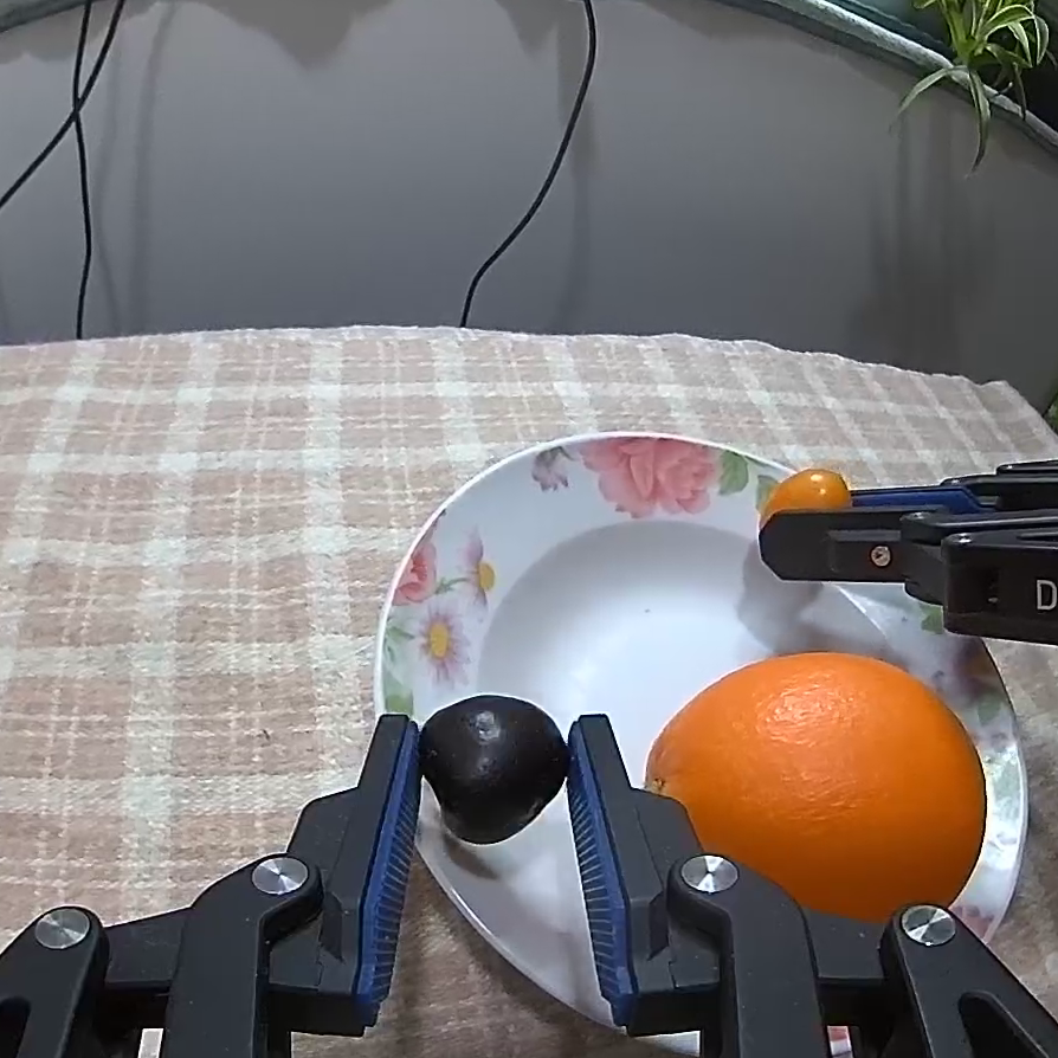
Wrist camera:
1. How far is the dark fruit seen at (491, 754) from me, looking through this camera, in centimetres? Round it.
11
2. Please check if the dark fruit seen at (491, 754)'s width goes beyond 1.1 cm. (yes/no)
yes
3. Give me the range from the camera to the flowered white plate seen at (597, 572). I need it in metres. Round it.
0.21
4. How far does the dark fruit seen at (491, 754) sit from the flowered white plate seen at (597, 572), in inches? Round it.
4
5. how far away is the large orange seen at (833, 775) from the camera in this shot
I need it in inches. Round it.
4
